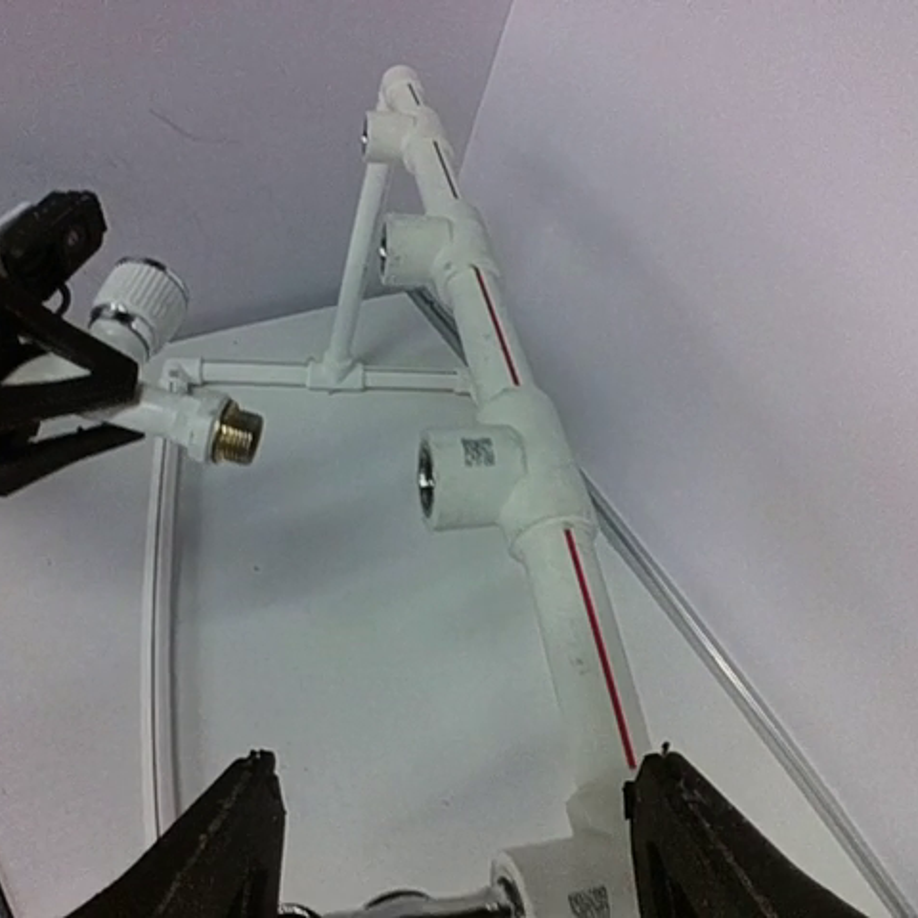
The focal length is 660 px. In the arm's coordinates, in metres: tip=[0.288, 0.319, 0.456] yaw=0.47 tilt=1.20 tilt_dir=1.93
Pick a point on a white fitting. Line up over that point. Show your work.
White fitting: pixel (471, 467)
Spot straight below the gripper: (297, 903)
Gap right in the picture ~ 0.024 m
Gap up in the picture ~ 0.128 m
Picture right, in the arm's axes = (cos(yaw), sin(yaw)) = (cos(0.47), sin(0.47)) = (0.892, 0.453)
Picture up, in the arm's axes = (-sin(yaw), cos(yaw)) = (-0.453, 0.892)
Move = gap right * picture right + gap up * picture up = 0.024 * (0.892, 0.453) + 0.128 * (-0.453, 0.892) = (-0.037, 0.125) m
Goal = tip + move = (0.288, 0.319) + (-0.037, 0.125) = (0.251, 0.444) m
Distance to move = sqrt((-0.037)**2 + 0.125**2) = 0.130 m
Lined up to begin with (within 0.02 m)? 0.130 >= 0.02, so no
